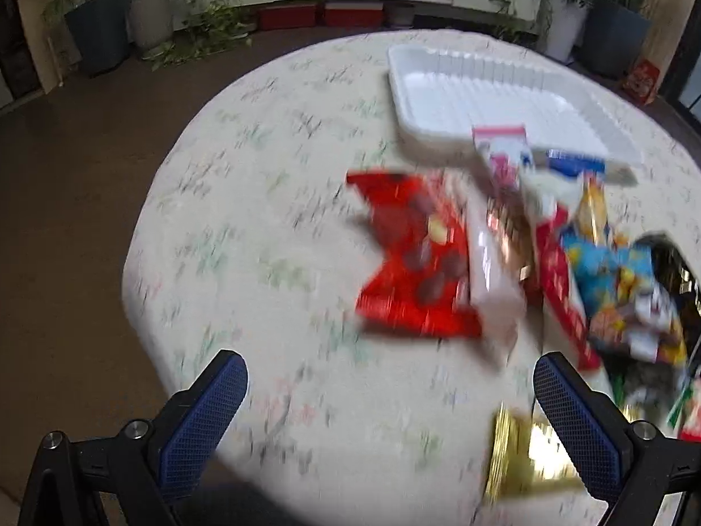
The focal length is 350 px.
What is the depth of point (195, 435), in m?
0.068
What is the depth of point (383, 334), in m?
0.181
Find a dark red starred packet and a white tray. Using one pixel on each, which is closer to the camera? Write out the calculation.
Dark red starred packet: pixel (420, 289), depth ≈ 17.9 cm
White tray: pixel (445, 93), depth ≈ 34.8 cm
Depths: 17.9 < 34.8
Closer: dark red starred packet
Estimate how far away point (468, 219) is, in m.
0.197
